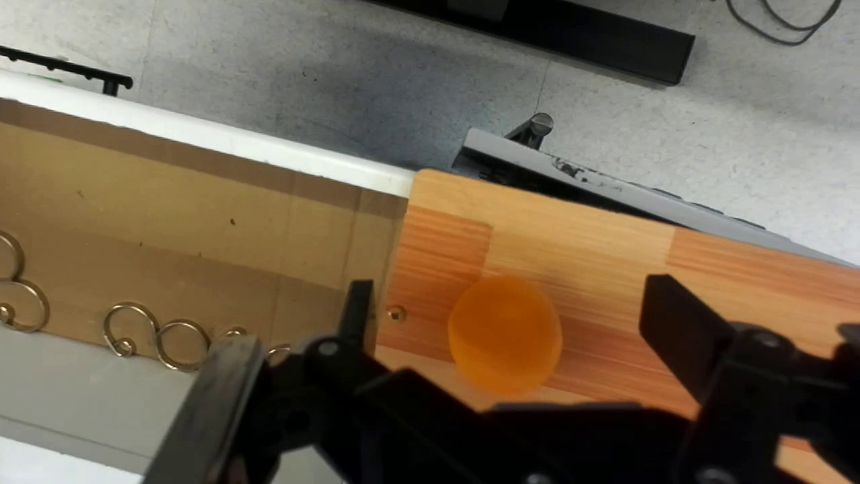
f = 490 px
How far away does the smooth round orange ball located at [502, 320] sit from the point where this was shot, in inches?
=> 7.8 in
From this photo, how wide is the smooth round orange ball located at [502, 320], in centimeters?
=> 4.5 cm
